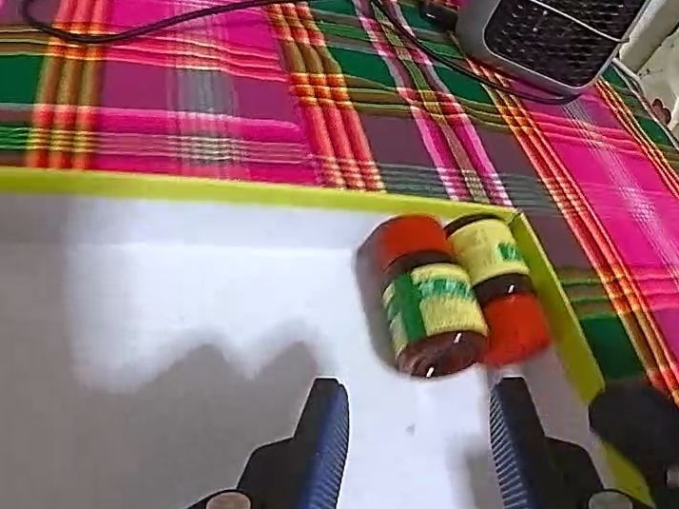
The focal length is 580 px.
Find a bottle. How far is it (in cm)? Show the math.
Location: (482, 241)
Endpoints: (477, 213), (521, 361)
Span in the image = √((521 - 477)² + (361 - 213)²) = 154 px
Actual span ≈ 6.2 cm
Depth = focal length · actual span / span in the image = 580 · 6.2 / 154 = 23.4 cm
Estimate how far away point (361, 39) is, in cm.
35.7
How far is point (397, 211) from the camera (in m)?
0.223
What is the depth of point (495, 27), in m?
0.373
